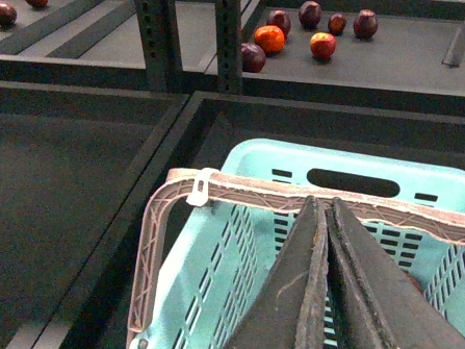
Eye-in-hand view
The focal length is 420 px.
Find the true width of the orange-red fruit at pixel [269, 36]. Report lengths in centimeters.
Approximately 8.9 centimeters

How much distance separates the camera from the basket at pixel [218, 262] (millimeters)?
Approximately 416 millimeters

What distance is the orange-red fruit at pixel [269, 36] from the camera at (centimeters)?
Approximately 122.0 centimeters

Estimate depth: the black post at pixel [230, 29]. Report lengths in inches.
Approximately 31.1 inches

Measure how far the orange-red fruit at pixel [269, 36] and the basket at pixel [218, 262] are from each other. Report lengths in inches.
Approximately 35.2 inches

